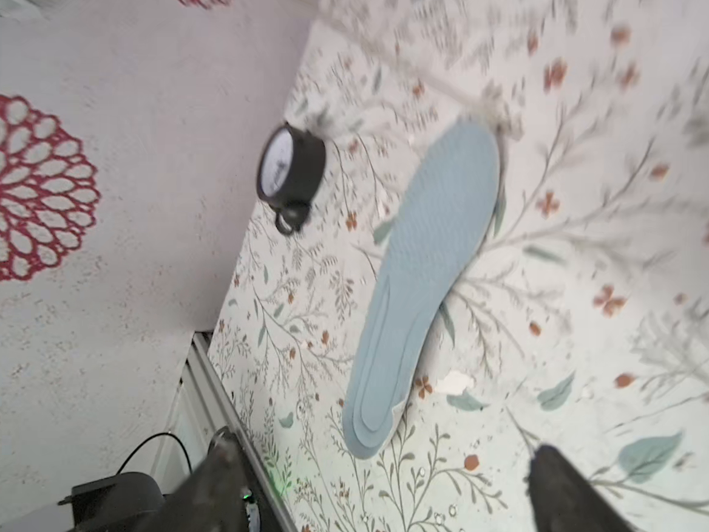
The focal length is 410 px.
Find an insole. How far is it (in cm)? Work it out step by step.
Position in the image: (448, 201)
Endpoints: (350, 450), (480, 124)
Size in pixels = √((480 - 350)² + (450 - 124)²) = 351 px
Actual size ≈ 24.3 cm
Depth = focal length · actual size / size in pixels = 410 · 24.3 / 351 = 28.4 cm
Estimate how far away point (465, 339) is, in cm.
26.7
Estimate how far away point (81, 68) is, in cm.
47.9
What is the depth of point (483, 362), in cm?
25.4
